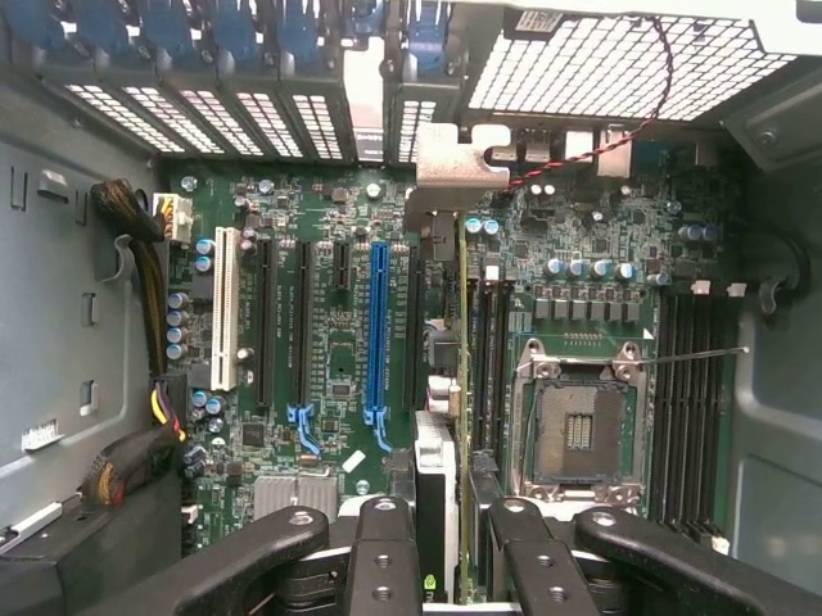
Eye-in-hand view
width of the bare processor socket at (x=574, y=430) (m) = 0.048
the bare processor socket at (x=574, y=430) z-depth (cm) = 28.5
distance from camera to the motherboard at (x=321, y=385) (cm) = 27.9
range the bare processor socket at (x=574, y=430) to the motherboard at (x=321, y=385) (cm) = 14.4
